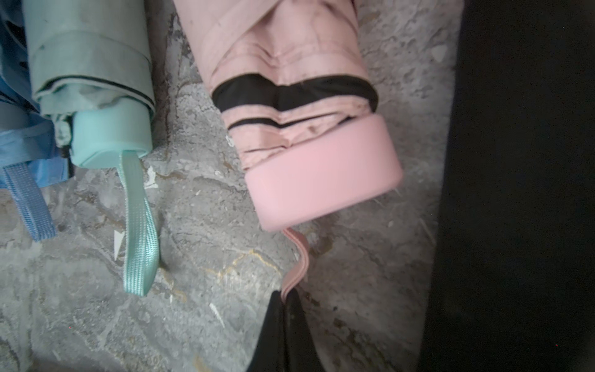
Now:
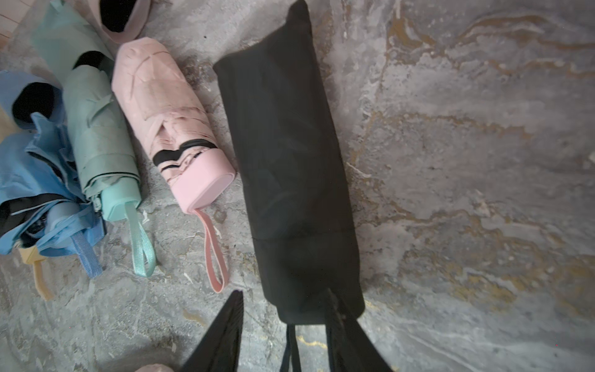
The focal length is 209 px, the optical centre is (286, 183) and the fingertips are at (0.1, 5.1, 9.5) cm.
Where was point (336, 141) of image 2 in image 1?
out of view
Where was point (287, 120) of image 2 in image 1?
out of view
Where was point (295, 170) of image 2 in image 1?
out of view
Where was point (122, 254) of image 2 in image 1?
[96, 220]
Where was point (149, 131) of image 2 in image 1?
[230, 12]
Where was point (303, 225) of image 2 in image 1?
out of view
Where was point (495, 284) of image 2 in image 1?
out of view
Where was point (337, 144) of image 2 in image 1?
out of view
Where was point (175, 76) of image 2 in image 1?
out of view
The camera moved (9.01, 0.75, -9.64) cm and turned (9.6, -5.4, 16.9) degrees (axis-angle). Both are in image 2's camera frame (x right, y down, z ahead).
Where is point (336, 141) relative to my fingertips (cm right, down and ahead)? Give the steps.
Match in image 1: out of view, so can't triangulate
Depth ≈ 13.1 cm
Right of the camera = (x - centre x) · depth / focal length = (336 - 286) · 13.1 / 209 = 3.1 cm
Down from the camera = (y - centre y) · depth / focal length = (141 - 183) · 13.1 / 209 = -2.6 cm
From the fingertips = (right, down, depth) - fingertips = (3.1, -2.6, 13.1) - (0.1, 5.1, 9.5) = (3.0, -7.7, 3.6) cm
Between the fingers? no
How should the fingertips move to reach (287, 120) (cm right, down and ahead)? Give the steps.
Match in image 1: out of view, so can't triangulate
Depth ≈ 12.6 cm
Right of the camera ≈ 0.0 cm
Down from the camera ≈ -3.5 cm
From the fingertips = (right, down, depth) - fingertips = (0.0, -3.5, 12.6) - (0.1, 5.1, 9.5) = (-0.1, -8.6, 3.1) cm
Between the fingers? no
